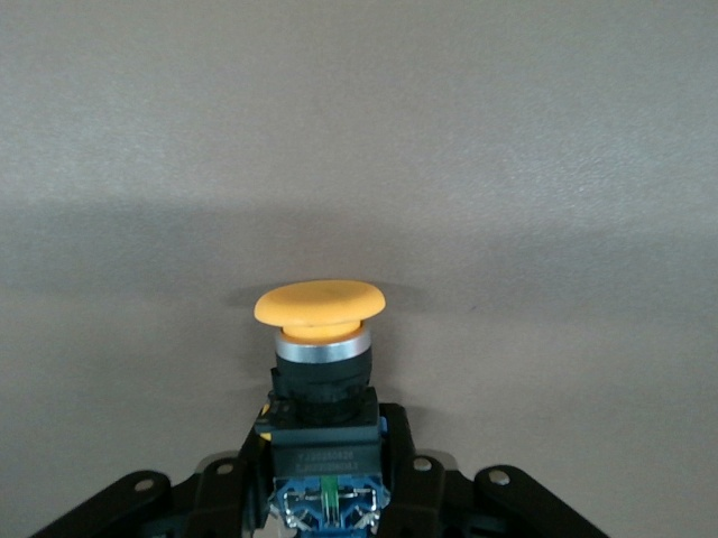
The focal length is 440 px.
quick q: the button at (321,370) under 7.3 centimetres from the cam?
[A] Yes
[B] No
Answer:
B
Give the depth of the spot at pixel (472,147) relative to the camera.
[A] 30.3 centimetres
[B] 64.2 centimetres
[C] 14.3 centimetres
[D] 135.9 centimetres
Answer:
C
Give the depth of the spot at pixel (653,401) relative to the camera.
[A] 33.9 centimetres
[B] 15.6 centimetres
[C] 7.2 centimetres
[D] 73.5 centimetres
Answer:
B
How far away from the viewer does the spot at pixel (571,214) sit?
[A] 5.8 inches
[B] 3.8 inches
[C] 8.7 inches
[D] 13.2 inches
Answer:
A
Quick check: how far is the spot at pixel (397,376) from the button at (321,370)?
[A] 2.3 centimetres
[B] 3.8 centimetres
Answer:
B
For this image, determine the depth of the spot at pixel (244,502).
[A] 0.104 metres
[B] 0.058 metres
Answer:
A
